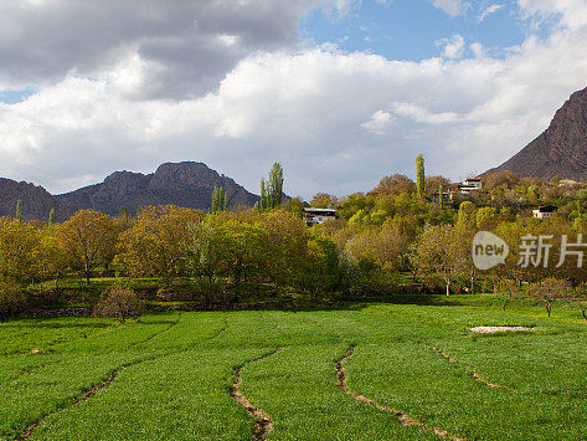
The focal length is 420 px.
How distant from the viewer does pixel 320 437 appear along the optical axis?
1362 cm

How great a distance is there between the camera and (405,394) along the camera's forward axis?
62.4ft

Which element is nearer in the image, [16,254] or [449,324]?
[449,324]

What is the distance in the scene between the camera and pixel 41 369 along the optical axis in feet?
82.0

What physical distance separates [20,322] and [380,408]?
1947 inches

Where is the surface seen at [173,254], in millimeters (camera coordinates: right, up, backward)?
(-22254, -6446, -74588)

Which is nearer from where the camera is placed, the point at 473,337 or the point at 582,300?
the point at 473,337

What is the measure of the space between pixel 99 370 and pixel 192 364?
5653mm

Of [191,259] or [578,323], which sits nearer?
[578,323]

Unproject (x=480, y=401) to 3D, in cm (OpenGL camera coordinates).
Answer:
(757, -755, -1770)

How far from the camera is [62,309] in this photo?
59.7 m

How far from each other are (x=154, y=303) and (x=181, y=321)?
1760cm

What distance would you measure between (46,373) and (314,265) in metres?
57.8

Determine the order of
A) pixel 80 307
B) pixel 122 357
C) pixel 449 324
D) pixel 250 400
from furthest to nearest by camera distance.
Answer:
pixel 80 307, pixel 449 324, pixel 122 357, pixel 250 400

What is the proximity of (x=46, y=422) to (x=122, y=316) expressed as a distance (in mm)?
36811

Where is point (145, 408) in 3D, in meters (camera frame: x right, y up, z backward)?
(-6.30, -7.99, -16.72)

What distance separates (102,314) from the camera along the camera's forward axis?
53556 millimetres

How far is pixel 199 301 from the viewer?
233 ft

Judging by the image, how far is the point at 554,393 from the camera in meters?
19.3

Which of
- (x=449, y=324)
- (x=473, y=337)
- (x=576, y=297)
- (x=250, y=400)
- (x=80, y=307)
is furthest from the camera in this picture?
(x=576, y=297)

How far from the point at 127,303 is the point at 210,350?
24.6m

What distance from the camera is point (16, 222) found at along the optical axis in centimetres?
6916

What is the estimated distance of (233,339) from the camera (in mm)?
36172
